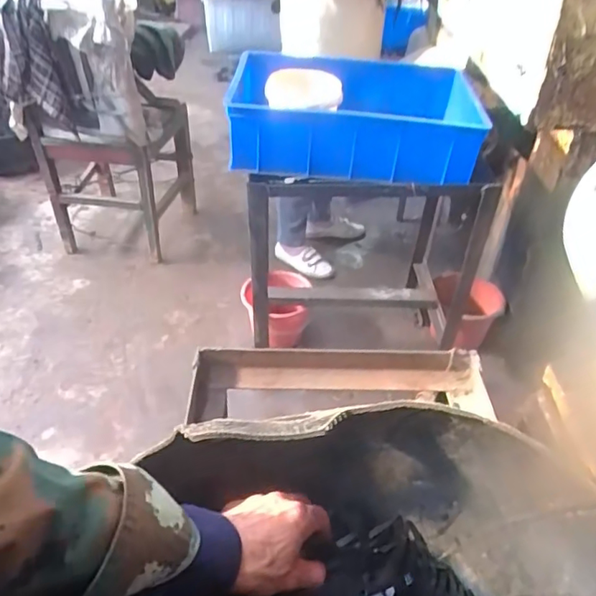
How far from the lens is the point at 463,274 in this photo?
4.323 ft

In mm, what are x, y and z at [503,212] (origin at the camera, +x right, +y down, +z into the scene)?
(621, -260, 1693)

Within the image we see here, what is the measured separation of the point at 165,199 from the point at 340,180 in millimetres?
1236

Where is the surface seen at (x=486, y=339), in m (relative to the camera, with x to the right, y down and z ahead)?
(0.580, 0.127, 1.718)

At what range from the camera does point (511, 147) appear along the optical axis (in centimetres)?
154.2

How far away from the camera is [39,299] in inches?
78.06

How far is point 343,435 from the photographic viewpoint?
52.9 cm

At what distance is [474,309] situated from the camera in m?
1.658

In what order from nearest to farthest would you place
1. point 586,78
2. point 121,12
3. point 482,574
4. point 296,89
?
point 586,78 < point 482,574 < point 296,89 < point 121,12

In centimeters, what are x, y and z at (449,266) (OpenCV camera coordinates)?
(52.9, -11.2, 195.6)

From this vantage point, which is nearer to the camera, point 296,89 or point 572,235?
point 572,235

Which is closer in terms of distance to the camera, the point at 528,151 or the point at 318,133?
the point at 318,133

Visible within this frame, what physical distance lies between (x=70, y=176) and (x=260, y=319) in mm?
1498

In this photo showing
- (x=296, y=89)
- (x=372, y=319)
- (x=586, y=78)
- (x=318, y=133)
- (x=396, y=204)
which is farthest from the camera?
(x=396, y=204)

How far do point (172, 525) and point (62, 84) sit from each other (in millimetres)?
1576

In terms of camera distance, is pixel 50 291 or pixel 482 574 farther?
pixel 50 291

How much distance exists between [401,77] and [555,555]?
1.178m

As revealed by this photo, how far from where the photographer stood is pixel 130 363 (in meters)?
1.692

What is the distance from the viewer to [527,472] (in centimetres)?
46.0

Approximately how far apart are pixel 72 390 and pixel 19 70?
938 mm

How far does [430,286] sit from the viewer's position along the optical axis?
5.640 ft

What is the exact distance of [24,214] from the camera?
2514 millimetres

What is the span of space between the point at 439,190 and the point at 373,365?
1.801 feet
